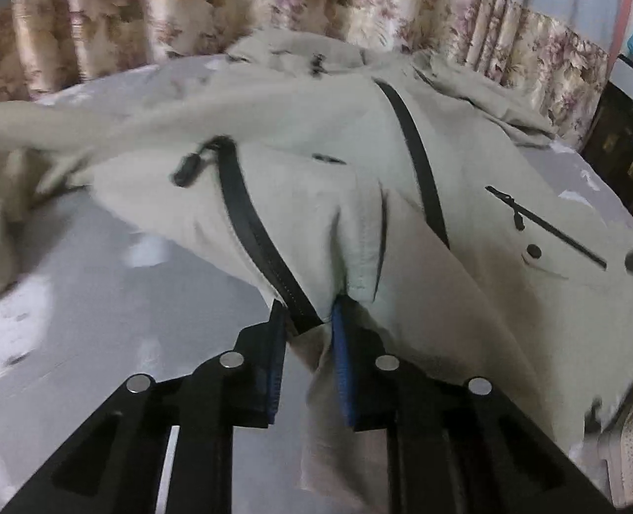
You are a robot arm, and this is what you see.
| depth reading for the surface at (150, 334) (inches) | 6.5 |
| the surface at (212, 46) z-depth (inches) | 19.5 |
| the surface at (403, 37) farther than the surface at (285, 202) by (inches) | 17.0 |
| 3D distance between the surface at (150, 334) and the surface at (403, 37) (inches) | 29.4 |
| the surface at (423, 328) vs the surface at (135, 215) farther | surface at (135, 215) |
| camera range to the surface at (104, 217) (inches) | 8.4 |
